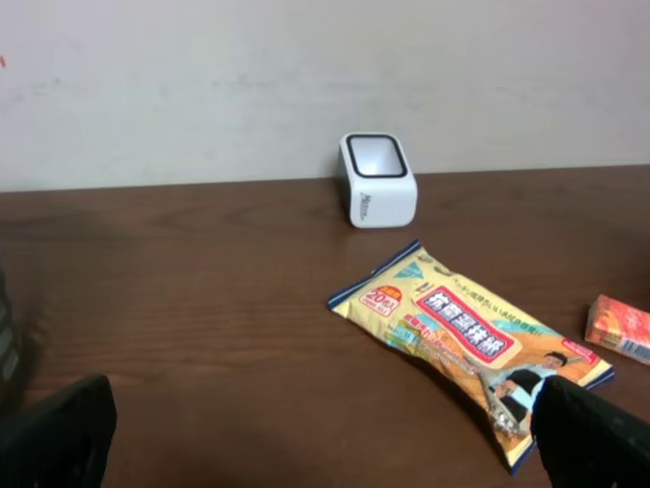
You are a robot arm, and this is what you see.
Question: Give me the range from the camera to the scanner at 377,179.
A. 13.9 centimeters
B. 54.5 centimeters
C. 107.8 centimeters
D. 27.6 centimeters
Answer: B

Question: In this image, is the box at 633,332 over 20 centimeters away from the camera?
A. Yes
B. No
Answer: A

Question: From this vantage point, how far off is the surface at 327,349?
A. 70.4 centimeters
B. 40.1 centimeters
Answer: B

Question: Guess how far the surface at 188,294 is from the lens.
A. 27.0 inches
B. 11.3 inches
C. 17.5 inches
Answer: C

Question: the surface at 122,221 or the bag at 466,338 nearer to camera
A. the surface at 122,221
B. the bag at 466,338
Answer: B

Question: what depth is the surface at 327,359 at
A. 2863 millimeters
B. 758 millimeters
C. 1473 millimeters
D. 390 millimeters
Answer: D

